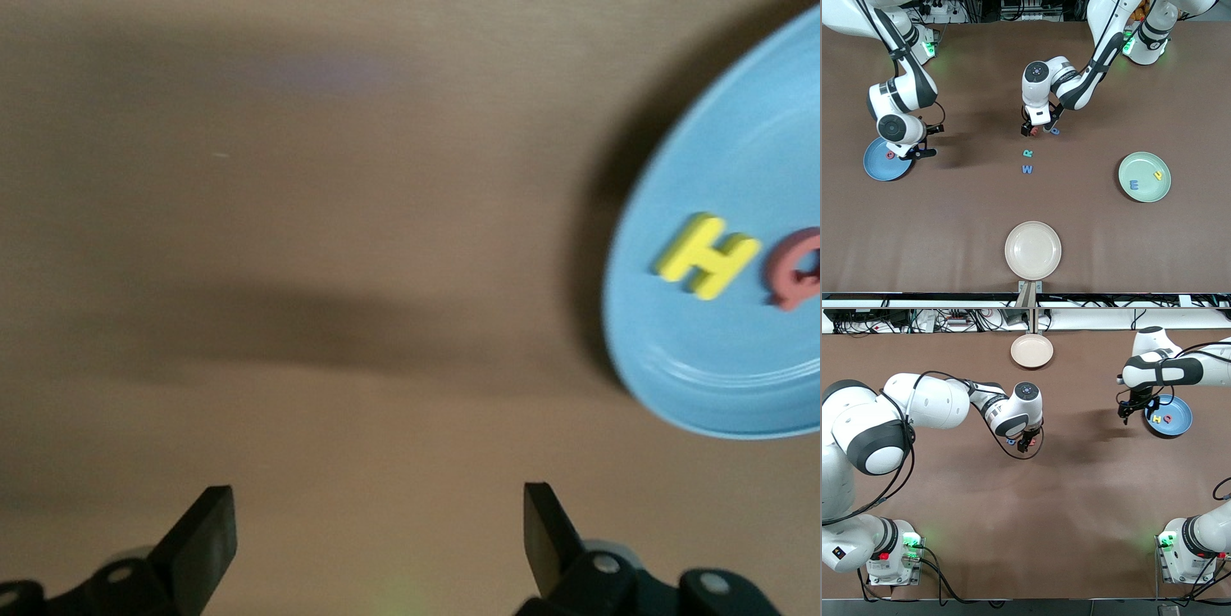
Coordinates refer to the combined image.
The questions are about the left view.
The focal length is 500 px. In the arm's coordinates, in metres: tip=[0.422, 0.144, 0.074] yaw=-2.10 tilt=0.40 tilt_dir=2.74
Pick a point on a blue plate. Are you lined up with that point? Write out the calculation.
Blue plate: at (719, 373)
Going straight down, the gripper lands at: (379, 357)
Offset right in the picture ~ 0.166 m
Offset up in the picture ~ -0.015 m
Picture right, in the arm's axes = (cos(yaw), sin(yaw)) = (cos(-2.10), sin(-2.10)) = (-0.505, -0.863)
Picture up, in the arm's axes = (-sin(yaw), cos(yaw)) = (0.863, -0.505)
Move = offset right * picture right + offset up * picture up = 0.166 * (-0.505, -0.863) + (-0.015) * (0.863, -0.505) = (-0.097, -0.136) m
New position = tip + move = (0.422, 0.144) + (-0.097, -0.136) = (0.325, 0.008) m
Distance to move = sqrt((-0.097)**2 + (-0.136)**2) = 0.167 m
Lined up (within 0.02 m)? 0.167 >= 0.02, so no
